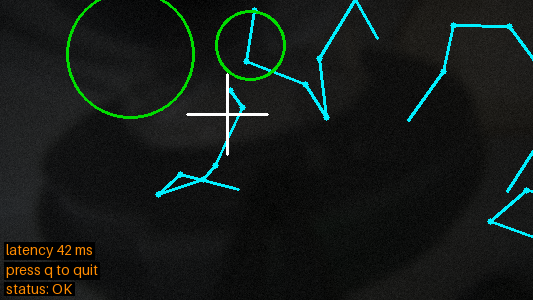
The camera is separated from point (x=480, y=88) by 13.2 inches.
